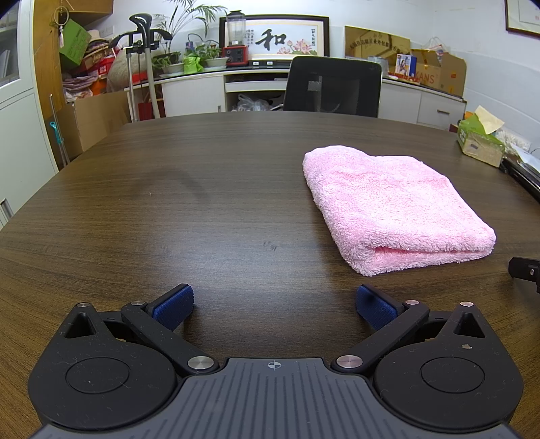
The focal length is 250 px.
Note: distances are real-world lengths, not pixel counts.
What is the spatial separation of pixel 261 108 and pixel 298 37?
771 millimetres

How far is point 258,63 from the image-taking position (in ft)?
4.95

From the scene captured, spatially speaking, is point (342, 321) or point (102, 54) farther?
point (102, 54)

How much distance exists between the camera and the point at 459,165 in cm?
34.2

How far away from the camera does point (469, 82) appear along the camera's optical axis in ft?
3.80

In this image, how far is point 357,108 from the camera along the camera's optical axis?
0.97 m

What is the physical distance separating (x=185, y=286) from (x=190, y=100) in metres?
1.54

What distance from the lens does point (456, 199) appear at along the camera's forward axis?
8.15 inches

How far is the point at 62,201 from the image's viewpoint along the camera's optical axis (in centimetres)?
25.2

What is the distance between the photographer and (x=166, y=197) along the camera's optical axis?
24.7 cm

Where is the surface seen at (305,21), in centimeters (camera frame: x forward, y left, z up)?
(144.1, -22.3, 159.1)

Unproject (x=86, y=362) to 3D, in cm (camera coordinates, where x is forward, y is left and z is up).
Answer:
(4.8, 5.4, -3.8)

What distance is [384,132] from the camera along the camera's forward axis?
441mm

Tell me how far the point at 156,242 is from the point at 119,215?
0.07 m

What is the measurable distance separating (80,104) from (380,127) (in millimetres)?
1482

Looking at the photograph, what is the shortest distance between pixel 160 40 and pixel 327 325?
1732 mm

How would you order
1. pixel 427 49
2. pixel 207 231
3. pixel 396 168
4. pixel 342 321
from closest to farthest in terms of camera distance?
pixel 342 321, pixel 207 231, pixel 396 168, pixel 427 49

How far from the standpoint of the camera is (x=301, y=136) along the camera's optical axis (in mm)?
392

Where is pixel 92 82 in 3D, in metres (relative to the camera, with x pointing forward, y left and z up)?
(1.311, 1.425, 1.134)

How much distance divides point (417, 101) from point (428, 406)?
5.780 feet

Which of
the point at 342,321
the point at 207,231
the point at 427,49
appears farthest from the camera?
the point at 427,49

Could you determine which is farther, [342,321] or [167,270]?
[167,270]
